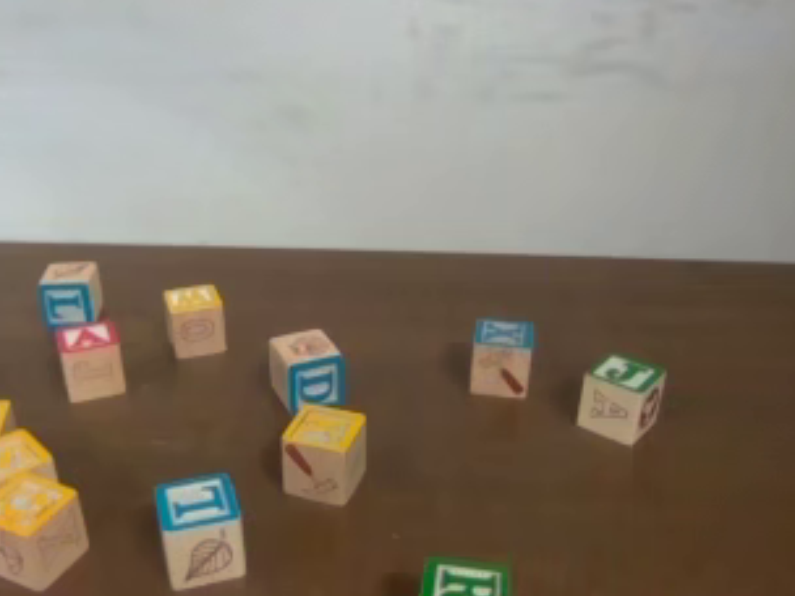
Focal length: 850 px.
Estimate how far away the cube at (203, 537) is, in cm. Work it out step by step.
Real size ≈ 4.2 cm
Edge pixels: (193, 480), (211, 583)
Size in pixels = √((211 - 193)² + (583 - 480)²) = 105 px
Distance from the camera = focal length · real size / size in pixels = 850 · 4.2 / 105 = 34.0 cm
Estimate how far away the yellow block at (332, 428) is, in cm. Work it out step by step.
Real size ≈ 3.2 cm
Edge pixels: (291, 422), (360, 433)
Size in pixels = √((360 - 291)² + (433 - 422)²) = 70 px
Distance from the camera = focal length · real size / size in pixels = 850 · 3.2 / 70 = 38.9 cm
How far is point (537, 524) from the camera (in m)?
0.373
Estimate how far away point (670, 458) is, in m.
0.416
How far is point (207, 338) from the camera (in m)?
0.503
